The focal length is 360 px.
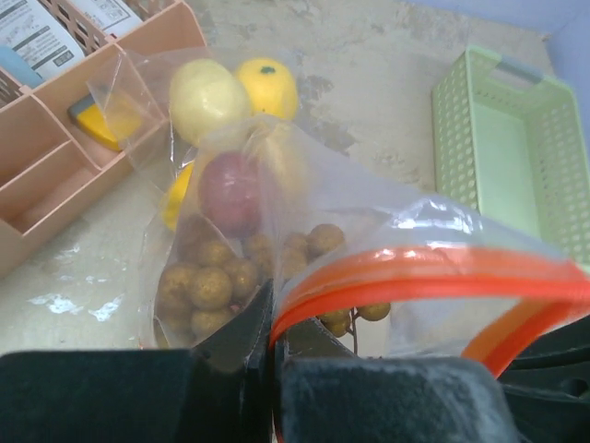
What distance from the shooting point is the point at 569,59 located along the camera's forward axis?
708 millimetres

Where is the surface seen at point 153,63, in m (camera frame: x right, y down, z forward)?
(-0.131, -0.145, 0.319)

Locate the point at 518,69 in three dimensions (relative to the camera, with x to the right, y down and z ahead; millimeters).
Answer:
(316, -223, 511)

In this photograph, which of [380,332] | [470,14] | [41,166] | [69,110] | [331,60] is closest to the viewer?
[41,166]

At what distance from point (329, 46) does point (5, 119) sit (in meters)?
0.40

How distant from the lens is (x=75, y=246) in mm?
328

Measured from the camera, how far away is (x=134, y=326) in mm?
326

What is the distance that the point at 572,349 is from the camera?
6.30 inches

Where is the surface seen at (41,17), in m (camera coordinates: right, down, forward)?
(-0.236, -0.189, 0.325)

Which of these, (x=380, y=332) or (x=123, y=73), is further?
(x=380, y=332)

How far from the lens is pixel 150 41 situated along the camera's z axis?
330 millimetres

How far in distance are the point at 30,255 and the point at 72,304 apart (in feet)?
0.18

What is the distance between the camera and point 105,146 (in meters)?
0.33

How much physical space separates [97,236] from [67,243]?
0.97 inches

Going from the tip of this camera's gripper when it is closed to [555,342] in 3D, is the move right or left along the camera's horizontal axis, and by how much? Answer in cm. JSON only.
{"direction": "right", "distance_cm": 12.9}

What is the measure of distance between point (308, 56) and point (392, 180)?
20.4cm

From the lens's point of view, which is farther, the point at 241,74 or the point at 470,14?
the point at 470,14

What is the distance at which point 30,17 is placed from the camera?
1.060ft

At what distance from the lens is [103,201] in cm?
34.7

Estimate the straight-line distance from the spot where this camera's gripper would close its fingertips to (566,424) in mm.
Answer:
138

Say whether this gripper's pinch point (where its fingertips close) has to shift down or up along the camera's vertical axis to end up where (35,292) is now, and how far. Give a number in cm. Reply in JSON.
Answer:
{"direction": "down", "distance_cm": 3.4}

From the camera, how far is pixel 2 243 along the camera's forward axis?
10.31 inches

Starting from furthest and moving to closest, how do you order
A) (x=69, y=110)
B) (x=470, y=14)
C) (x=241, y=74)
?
(x=470, y=14) > (x=241, y=74) > (x=69, y=110)

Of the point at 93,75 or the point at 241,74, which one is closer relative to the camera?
the point at 93,75

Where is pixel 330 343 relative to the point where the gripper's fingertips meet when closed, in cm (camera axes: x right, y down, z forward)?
(1.5, 0.2, -6.7)

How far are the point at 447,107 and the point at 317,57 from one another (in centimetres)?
19.5
